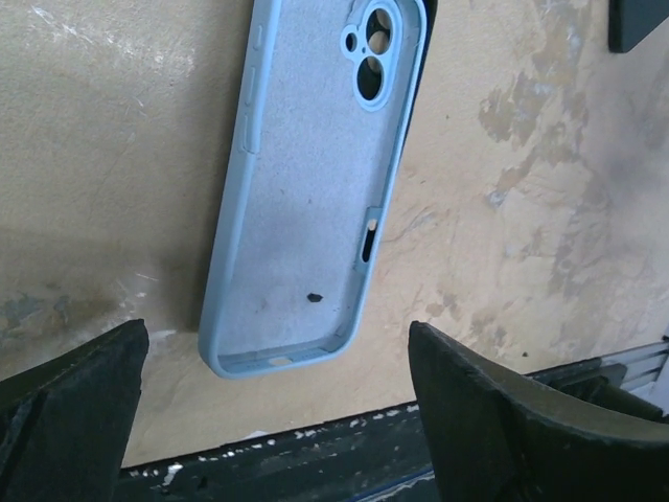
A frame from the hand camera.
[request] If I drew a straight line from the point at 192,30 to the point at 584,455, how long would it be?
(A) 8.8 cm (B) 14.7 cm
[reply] B
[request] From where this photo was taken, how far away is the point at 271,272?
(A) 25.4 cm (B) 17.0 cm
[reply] B
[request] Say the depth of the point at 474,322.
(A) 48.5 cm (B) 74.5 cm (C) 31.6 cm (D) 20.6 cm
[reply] C
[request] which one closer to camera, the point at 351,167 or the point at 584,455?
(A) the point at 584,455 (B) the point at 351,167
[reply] A
